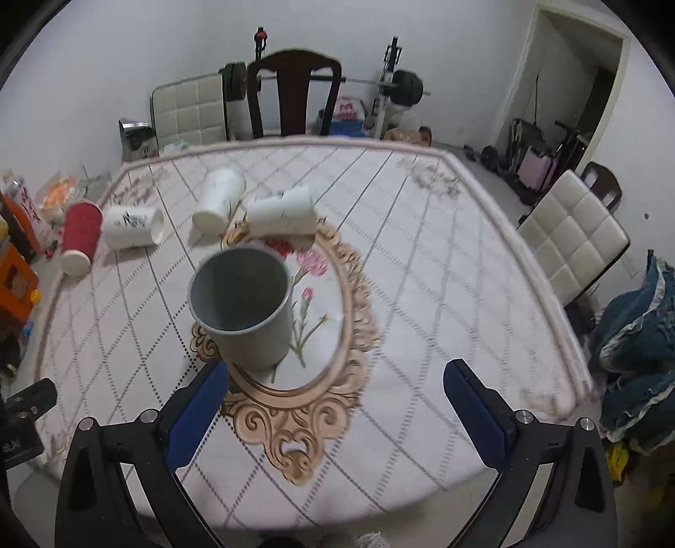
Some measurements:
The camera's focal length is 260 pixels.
1. Give the depth of the dark chair @ (294, 93) relative to the camera. Reply in plain English.
It's about 91.2cm away.
2. Between the oval mat @ (333, 304) and the counter @ (485, 261), how much farther out is the latter? Reply in plain English.
Around 7.8cm deeper.
3. Range to the spot at pixel (396, 202)? Reply in plain English.
Looks like 44.3cm.
